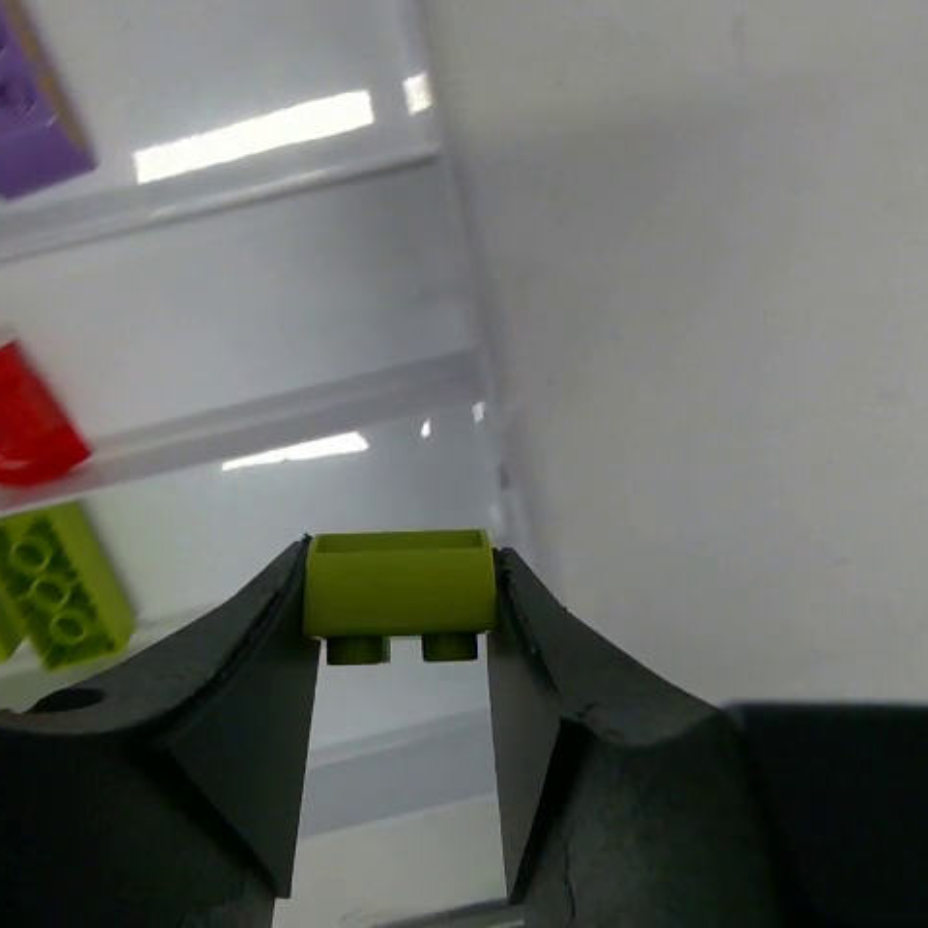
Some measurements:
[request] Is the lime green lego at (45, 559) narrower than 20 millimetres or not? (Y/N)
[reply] N
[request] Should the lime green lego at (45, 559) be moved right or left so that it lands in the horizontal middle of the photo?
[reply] right
